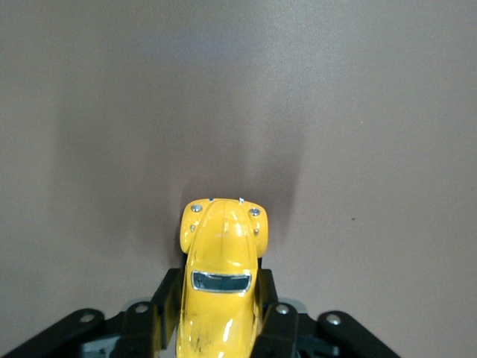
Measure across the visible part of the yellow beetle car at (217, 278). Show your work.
True size ~ 3.4 cm
Opposite edges: (184, 277), (256, 280)
Size in the image = sqrt((256 - 184)**2 + (280 - 277)**2) = 72 px
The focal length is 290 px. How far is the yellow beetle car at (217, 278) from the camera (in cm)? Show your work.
Depth = focal length * true size / size in the image = 290 * 3.4 / 72 = 13.7 cm
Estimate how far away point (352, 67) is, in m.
0.167
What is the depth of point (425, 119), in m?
0.173
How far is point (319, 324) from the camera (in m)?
0.107
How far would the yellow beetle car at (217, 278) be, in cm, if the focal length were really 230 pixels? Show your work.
Depth = focal length * true size / size in the image = 230 * 3.4 / 72 = 10.9 cm
